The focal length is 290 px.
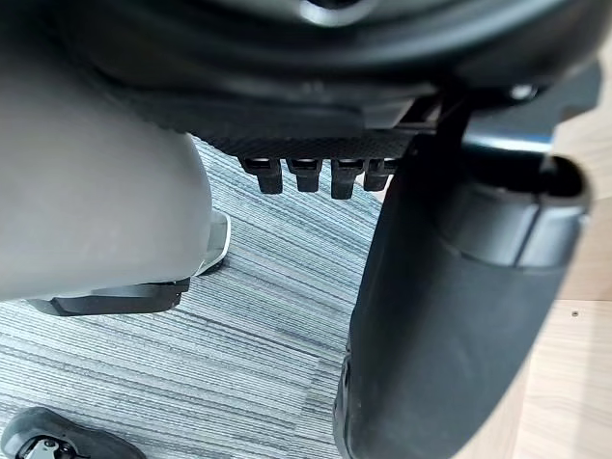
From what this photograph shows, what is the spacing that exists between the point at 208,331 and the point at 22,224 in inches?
17.76

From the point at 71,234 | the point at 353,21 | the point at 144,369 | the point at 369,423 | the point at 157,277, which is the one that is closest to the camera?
the point at 353,21

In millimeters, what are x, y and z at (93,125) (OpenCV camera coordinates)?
(-61, -30, 87)

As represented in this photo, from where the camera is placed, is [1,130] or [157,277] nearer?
[1,130]

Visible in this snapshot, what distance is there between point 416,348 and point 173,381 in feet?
1.665

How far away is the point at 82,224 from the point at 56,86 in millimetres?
38

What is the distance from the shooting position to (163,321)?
0.461m

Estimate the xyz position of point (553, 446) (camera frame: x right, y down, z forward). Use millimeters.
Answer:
(468, 411, 494)

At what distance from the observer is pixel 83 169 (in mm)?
86

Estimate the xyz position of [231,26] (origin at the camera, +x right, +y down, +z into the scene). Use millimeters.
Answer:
(-10, -27, 41)

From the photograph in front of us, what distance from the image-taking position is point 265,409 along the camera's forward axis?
48.7 centimetres

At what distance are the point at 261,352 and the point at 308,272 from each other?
16.6 cm

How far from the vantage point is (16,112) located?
0.068 metres

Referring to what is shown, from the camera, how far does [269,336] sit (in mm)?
511

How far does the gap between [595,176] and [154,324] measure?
0.620 metres

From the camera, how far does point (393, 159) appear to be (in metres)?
0.115

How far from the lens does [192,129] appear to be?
6.2 cm

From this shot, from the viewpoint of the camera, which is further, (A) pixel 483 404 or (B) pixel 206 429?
(B) pixel 206 429

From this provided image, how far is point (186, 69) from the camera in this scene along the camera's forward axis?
0.151ft

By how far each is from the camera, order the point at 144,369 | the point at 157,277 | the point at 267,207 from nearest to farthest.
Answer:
1. the point at 157,277
2. the point at 144,369
3. the point at 267,207

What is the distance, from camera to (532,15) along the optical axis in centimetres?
3.7

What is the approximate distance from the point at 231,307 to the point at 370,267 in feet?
1.551

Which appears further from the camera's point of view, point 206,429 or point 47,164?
point 206,429
